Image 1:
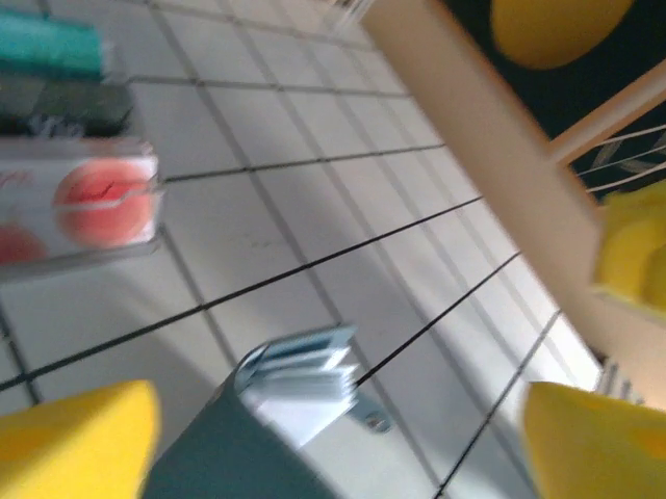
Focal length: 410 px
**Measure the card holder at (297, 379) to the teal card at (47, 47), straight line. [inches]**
8.7

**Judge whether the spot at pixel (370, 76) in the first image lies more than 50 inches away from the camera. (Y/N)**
N

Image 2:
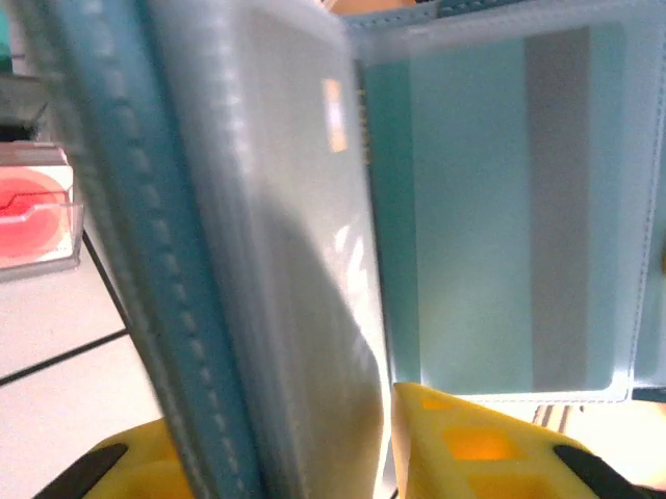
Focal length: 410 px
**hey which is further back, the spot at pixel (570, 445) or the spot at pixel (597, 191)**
spot at pixel (597, 191)

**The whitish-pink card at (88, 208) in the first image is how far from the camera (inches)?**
8.6

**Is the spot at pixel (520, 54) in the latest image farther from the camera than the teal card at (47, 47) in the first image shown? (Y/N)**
N

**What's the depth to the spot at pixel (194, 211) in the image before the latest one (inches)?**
12.0

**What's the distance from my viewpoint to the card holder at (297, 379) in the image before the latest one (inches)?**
7.0

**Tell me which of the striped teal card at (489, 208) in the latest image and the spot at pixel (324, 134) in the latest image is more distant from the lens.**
striped teal card at (489, 208) in the latest image

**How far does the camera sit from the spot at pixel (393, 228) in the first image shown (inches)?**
17.6

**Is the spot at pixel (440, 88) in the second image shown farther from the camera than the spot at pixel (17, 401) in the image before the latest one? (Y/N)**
N

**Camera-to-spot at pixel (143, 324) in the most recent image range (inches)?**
1.9

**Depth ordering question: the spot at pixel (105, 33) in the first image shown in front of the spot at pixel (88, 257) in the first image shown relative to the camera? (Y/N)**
N

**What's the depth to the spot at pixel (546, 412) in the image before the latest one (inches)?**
3.1

